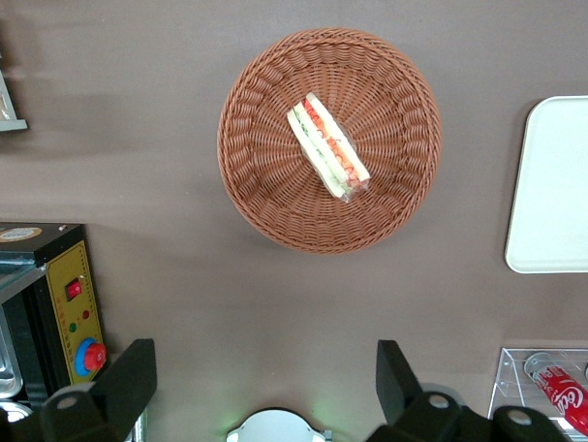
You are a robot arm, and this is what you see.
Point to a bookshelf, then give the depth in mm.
This photo doesn't show any bookshelf.
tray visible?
Yes.
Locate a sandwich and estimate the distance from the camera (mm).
(328, 146), 454 millimetres
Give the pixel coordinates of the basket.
(265, 196)
